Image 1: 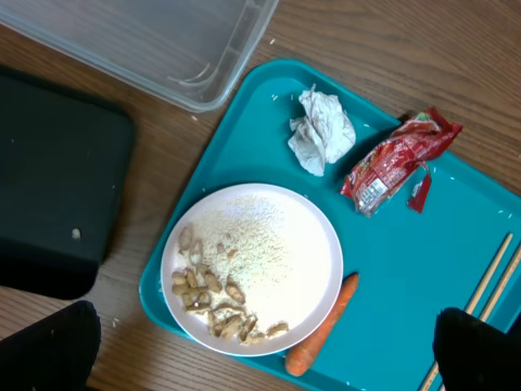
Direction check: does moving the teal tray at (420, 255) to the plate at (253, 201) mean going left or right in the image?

Left.

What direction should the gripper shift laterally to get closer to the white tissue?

Right.

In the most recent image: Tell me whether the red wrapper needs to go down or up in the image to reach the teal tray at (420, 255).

Down.

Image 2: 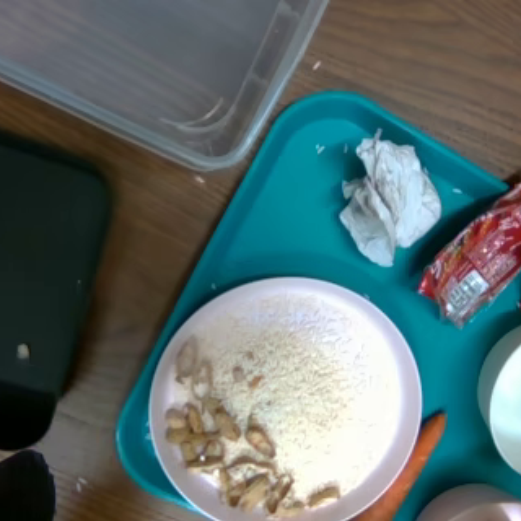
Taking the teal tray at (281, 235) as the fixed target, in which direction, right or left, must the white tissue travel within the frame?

Left.

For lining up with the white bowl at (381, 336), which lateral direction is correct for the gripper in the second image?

Right.

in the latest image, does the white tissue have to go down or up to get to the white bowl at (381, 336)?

Down.

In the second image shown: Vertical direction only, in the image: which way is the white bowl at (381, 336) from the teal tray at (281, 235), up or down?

Down.

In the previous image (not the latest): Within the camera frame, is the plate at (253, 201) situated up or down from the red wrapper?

Down.

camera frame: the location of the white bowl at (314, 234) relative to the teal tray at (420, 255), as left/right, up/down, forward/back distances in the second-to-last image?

Left 12.6 centimeters, then up 2.8 centimeters, then back 3.2 centimeters.

